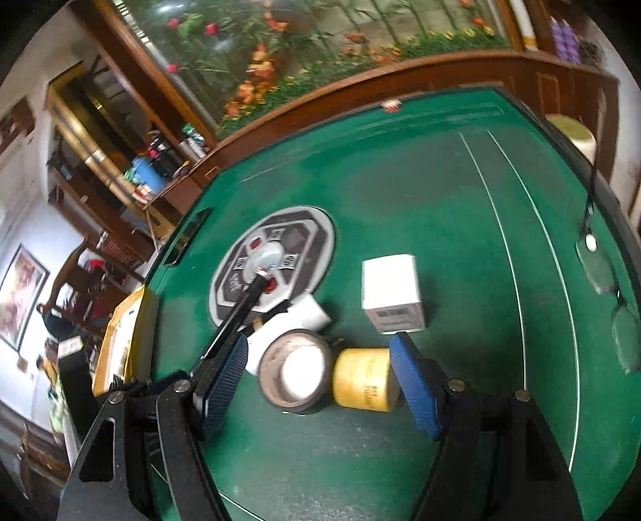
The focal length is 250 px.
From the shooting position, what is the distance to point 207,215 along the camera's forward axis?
0.503 m

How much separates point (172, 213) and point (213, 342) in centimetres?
213.6

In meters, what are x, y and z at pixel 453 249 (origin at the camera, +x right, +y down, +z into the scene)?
(0.113, -0.018, 0.185)

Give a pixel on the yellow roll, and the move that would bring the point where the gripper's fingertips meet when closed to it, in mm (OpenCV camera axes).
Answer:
[364,378], offset (23, 23, -6)

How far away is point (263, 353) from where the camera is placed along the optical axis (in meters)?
0.163

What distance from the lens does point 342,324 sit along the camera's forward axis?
19.7 centimetres

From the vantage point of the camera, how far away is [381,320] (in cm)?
15.3

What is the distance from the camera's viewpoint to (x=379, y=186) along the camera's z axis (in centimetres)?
27.9

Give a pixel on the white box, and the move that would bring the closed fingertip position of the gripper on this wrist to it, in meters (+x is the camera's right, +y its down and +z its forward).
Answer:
(392, 292), offset (0.042, -0.023, 0.010)

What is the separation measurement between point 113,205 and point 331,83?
12.247 feet

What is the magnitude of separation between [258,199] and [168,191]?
1513 mm

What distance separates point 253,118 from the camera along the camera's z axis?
45.13 inches

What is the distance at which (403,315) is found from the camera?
0.144m

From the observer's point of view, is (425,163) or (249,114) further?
(249,114)

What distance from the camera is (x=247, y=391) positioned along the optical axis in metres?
0.199

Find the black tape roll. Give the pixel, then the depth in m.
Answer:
[295,370], 0.152 m

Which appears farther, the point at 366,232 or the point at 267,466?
the point at 366,232

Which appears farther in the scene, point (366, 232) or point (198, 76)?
point (198, 76)

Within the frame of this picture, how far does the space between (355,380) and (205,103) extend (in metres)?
1.632

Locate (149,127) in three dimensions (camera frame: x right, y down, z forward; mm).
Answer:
(-1371, -1154, 1391)
